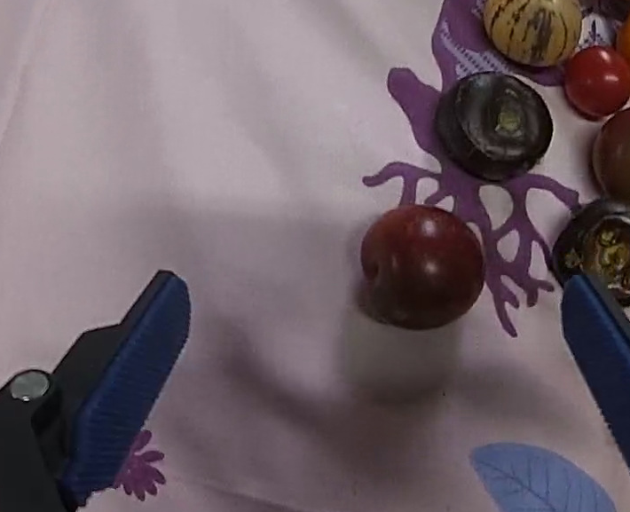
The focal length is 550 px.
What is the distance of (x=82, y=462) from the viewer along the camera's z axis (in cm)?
7.5

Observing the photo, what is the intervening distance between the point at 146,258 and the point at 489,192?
0.416 feet

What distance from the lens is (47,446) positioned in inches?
2.94

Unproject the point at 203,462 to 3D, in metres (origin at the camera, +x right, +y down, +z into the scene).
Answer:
(-0.038, 0.071, 0.172)

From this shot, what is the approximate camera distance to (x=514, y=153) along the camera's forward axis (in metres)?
0.183

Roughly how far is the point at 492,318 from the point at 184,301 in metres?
0.113

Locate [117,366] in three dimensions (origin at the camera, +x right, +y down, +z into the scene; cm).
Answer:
(-3.5, 2.1, 9.1)

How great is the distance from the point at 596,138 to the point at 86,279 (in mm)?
197

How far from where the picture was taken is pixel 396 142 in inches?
7.85

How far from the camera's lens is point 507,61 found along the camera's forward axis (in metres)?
0.207

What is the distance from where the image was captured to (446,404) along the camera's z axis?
18.0cm

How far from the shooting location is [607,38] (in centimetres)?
21.5

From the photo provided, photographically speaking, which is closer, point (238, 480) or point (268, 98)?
point (238, 480)

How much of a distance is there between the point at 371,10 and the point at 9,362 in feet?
0.663

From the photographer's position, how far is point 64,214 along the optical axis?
18.9 cm

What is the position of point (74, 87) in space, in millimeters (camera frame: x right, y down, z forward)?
(-99, -63, 199)

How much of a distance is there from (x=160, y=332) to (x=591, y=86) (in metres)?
0.181

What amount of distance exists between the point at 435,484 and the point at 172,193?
137mm

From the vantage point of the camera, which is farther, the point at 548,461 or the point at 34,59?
the point at 34,59

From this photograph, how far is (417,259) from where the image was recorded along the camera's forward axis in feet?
0.523

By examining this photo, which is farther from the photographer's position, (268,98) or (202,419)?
(268,98)
